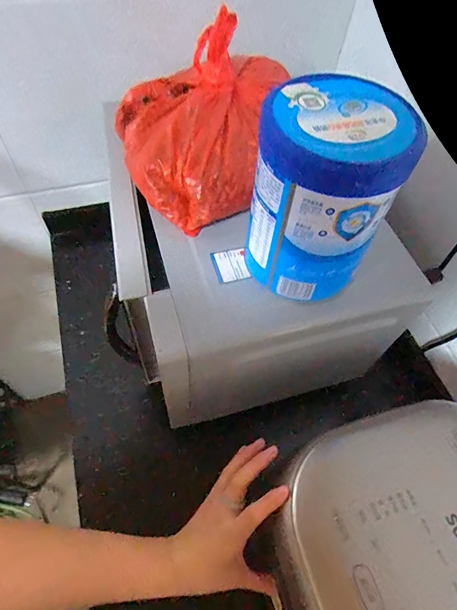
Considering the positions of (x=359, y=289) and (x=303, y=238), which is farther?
(x=359, y=289)

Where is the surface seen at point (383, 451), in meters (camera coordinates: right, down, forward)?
(0.155, 0.146, 0.386)

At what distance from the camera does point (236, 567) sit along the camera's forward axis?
390mm

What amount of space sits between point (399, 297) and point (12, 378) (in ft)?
4.013

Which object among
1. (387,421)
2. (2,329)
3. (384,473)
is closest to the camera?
(384,473)

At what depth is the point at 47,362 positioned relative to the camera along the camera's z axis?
1.236 metres

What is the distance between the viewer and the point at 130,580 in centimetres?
36.4

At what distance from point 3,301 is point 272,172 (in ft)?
2.858

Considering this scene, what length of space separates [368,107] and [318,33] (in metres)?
0.434

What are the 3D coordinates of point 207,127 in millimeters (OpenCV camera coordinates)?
(-23, -197, 430)

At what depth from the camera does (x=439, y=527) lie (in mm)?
348

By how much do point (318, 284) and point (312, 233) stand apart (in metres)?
0.076

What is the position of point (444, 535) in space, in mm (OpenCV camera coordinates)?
(192, 205, 345)

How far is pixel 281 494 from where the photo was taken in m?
0.360

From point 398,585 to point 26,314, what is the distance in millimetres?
989

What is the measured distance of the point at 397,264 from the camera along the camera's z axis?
16.36 inches

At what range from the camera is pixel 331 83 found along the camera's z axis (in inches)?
12.91

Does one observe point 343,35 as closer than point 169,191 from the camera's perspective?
No

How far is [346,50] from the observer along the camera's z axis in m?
0.666

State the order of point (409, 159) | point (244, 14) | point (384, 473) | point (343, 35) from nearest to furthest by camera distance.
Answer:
point (409, 159) → point (384, 473) → point (244, 14) → point (343, 35)

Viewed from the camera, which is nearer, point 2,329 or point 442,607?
point 442,607

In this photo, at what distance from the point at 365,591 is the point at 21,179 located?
0.745 metres

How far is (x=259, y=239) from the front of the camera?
378mm
